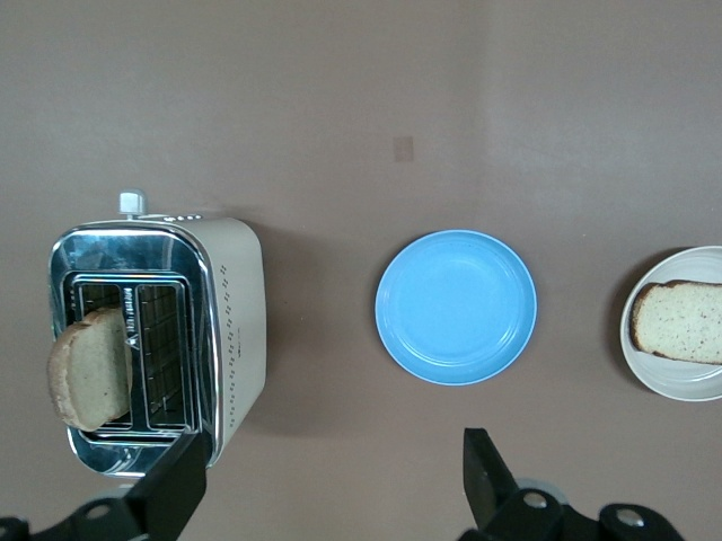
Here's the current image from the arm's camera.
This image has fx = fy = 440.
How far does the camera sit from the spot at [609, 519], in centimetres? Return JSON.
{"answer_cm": 9.6}
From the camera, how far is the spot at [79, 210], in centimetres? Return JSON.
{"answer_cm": 56.1}
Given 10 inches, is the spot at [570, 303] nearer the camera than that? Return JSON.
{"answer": false}
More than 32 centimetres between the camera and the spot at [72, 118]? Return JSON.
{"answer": true}
